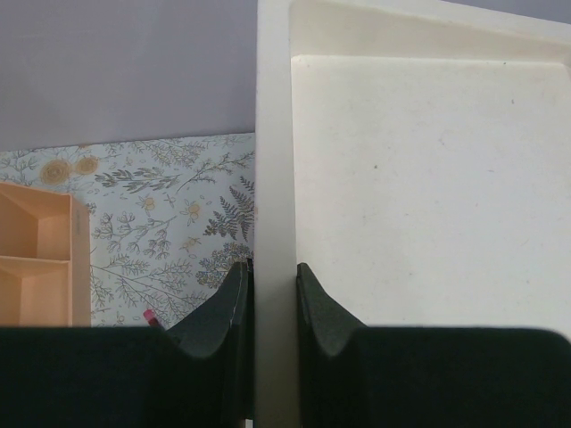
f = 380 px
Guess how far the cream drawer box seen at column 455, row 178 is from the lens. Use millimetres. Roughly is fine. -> 185
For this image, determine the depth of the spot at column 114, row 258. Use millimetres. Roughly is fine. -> 441
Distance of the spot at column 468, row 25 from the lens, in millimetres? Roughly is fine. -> 200
